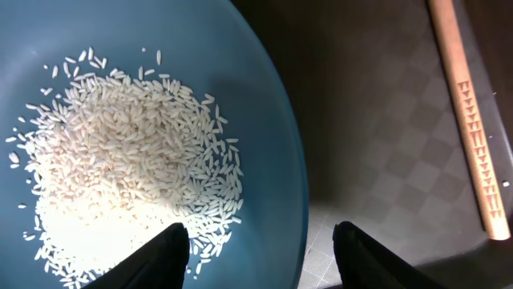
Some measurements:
The distance separating the serving tray at column 377, row 136 from the fingertips is 2.9 inches.
